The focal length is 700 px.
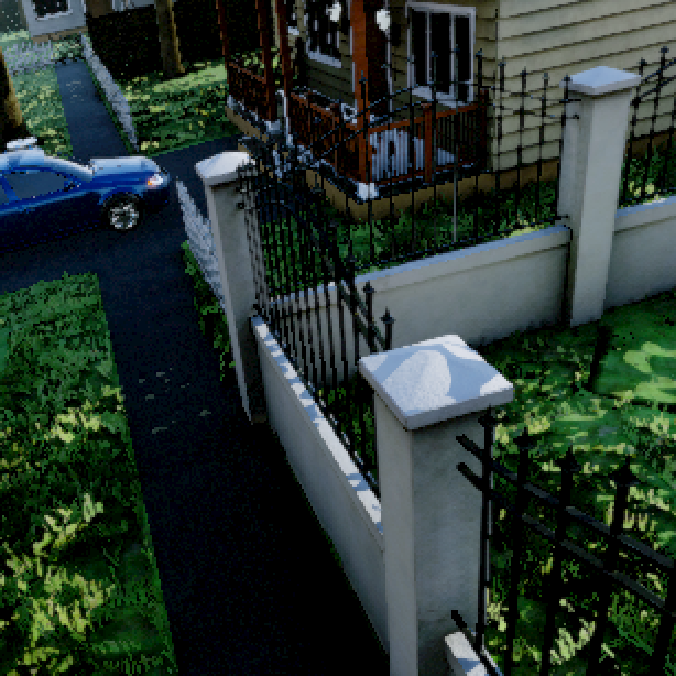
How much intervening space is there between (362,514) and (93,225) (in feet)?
27.8

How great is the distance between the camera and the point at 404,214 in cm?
1013

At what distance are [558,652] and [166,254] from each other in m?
7.64

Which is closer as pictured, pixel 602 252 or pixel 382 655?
pixel 382 655

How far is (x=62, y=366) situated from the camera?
7711 mm

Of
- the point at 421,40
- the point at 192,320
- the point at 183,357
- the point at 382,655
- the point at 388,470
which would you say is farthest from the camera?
the point at 421,40

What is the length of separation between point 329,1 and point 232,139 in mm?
3311

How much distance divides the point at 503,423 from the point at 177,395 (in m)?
3.13

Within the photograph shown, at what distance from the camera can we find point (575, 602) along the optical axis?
4735 mm

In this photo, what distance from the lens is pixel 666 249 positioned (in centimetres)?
767

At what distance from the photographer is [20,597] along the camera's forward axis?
488 centimetres

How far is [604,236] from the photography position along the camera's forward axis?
23.4 feet

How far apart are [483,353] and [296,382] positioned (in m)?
2.66

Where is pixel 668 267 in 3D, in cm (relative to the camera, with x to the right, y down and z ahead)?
(318, -70, 780)

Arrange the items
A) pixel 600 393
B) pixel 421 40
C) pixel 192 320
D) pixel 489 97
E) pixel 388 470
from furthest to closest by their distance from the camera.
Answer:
pixel 421 40
pixel 489 97
pixel 192 320
pixel 600 393
pixel 388 470

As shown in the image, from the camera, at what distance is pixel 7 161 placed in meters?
10.6

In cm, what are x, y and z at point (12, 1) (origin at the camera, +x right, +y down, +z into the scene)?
(-2295, -2375, 4620)

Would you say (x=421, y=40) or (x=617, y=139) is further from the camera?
(x=421, y=40)

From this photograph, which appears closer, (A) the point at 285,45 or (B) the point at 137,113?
(A) the point at 285,45

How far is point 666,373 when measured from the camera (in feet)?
22.2

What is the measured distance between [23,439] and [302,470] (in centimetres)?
294

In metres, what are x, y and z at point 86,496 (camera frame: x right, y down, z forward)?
(-2.13, 1.34, 5.63)

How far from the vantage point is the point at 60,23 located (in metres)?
36.7
